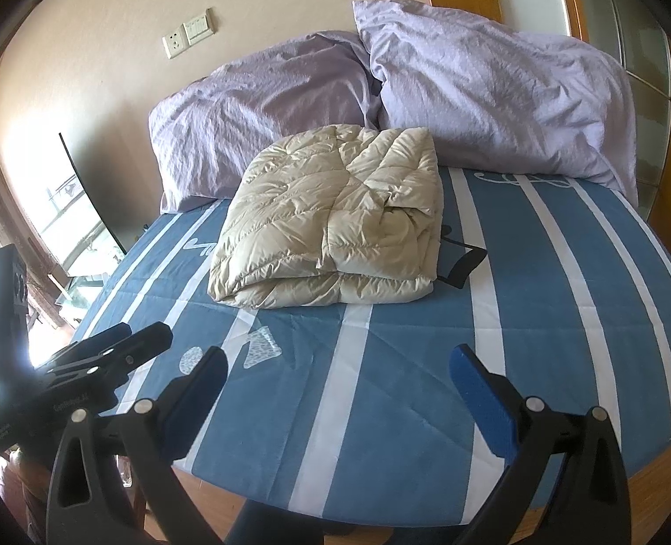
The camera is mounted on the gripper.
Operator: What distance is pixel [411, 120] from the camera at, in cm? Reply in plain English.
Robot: In this image, the depth of pixel [411, 120] is roughly 41 cm.
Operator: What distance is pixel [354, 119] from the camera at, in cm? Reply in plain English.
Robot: In this image, the depth of pixel [354, 119] is roughly 46 cm.
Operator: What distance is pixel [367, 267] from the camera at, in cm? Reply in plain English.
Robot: In this image, the depth of pixel [367, 267] is roughly 25 cm.
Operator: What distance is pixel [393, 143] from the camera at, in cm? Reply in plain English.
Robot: In this image, the depth of pixel [393, 143] is roughly 33 cm.
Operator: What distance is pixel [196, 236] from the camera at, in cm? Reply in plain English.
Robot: In this image, the depth of pixel [196, 236] is roughly 48 cm.
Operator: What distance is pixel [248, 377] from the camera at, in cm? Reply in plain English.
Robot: In this image, the depth of pixel [248, 377] is roughly 25 cm.
